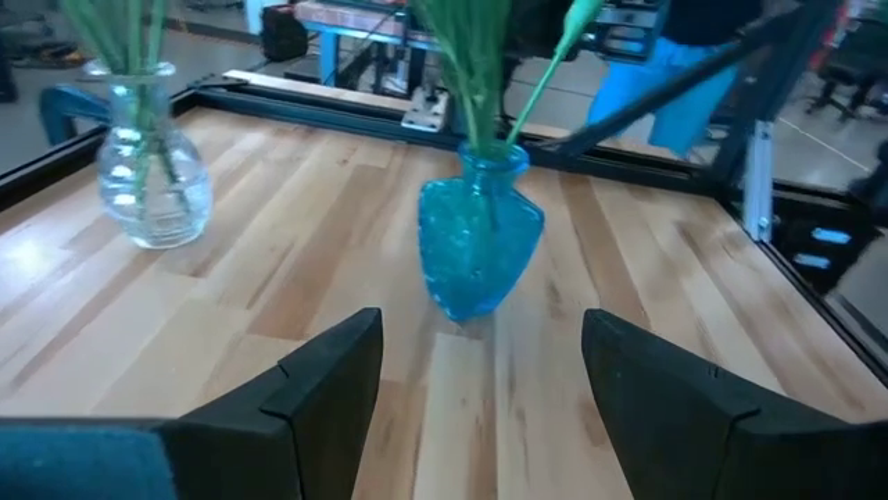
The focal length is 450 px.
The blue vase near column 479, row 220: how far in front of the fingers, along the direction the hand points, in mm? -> about 186 millimeters
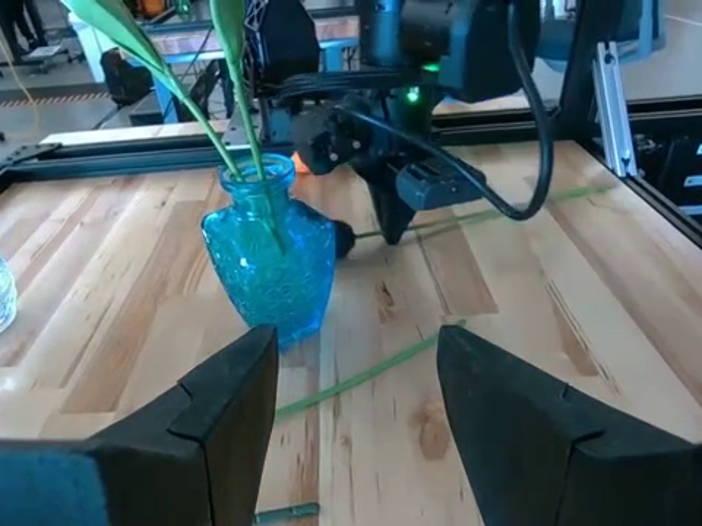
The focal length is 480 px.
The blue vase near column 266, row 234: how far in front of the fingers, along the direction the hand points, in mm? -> about 180 millimeters
